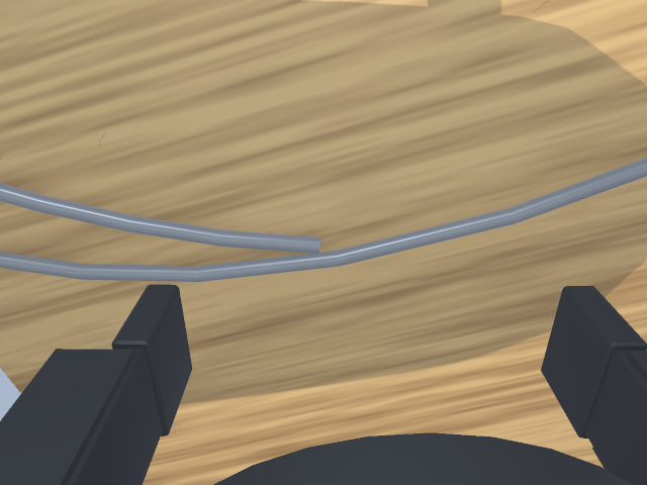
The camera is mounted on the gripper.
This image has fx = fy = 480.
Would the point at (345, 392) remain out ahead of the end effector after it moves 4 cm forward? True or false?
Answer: true
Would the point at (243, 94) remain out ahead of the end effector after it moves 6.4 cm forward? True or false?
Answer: false
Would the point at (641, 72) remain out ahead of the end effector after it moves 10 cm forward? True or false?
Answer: false
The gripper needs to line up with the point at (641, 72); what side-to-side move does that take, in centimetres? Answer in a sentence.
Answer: With respect to the gripper tips, the lateral displacement of the point at (641, 72) is 7.9 cm to the right.
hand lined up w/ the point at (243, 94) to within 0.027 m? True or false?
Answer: false
